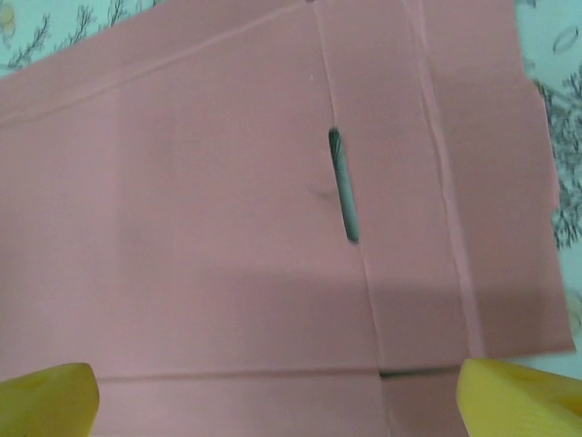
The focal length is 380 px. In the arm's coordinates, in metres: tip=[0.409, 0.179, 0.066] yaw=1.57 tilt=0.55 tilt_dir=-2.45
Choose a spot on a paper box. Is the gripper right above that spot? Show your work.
Paper box: at (149, 200)
Going straight down, the gripper lands at: (325, 326)
Offset right in the picture ≈ -0.076 m
Offset up in the picture ≈ 0.050 m
Picture right, in the arm's axes = (cos(yaw), sin(yaw)) = (cos(1.57), sin(1.57)) = (0.001, 1.000)
Picture up, in the arm's axes = (-sin(yaw), cos(yaw)) = (-1.000, 0.001)
Move = offset right × picture right + offset up × picture up = -0.076 × (0.001, 1.000) + 0.050 × (-1.000, 0.001) = (-0.050, -0.076) m
New position = tip + move = (0.409, 0.179) + (-0.050, -0.076) = (0.359, 0.103) m
Length of the move = √((-0.050)² + (-0.076)²) = 0.091 m
Lined up (within 0.02 m)? 0.091 ≥ 0.02, so no
